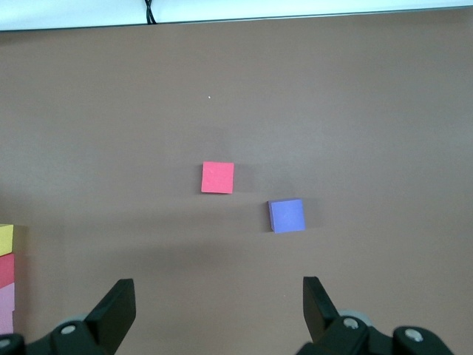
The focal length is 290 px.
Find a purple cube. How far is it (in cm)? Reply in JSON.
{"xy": [286, 214], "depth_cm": 55.0}
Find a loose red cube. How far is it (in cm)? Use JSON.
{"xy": [216, 178], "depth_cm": 55.0}
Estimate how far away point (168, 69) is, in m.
0.609
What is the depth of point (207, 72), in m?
0.610
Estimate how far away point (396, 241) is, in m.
0.610
